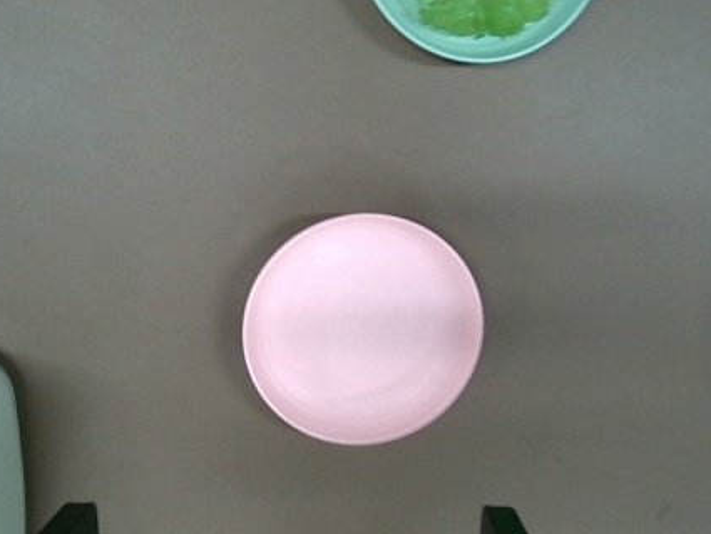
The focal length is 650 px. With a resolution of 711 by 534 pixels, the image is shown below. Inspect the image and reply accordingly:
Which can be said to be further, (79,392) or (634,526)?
(634,526)

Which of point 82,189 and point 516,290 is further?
point 516,290

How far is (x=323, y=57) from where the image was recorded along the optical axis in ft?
1.688

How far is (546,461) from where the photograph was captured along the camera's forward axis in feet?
2.002

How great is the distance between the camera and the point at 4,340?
0.516 m

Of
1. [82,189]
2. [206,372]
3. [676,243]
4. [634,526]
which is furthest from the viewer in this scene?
[634,526]

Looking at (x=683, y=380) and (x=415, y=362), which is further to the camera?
(x=683, y=380)

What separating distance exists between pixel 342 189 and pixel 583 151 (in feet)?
0.681

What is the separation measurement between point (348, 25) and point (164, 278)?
0.815ft

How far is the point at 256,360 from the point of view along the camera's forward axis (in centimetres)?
53.1

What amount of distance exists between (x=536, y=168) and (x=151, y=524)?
1.508 feet

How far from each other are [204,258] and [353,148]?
151mm

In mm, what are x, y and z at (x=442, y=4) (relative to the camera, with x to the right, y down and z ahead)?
(65, -197, 500)

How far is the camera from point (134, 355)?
1.755ft

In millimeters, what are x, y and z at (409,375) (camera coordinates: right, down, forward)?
(46, 95, 566)

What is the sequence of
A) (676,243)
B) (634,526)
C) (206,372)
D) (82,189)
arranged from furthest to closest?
(634,526)
(676,243)
(206,372)
(82,189)

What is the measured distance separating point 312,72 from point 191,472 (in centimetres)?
35.5

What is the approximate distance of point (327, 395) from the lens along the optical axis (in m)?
0.560

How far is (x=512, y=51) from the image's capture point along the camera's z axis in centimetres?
52.0

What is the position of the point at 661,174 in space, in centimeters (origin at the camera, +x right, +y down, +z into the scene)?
(26.5, -7.9, 57.4)

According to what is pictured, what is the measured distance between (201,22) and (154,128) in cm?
8.7

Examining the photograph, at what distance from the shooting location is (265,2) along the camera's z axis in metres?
0.501

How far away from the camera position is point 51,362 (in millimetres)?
525
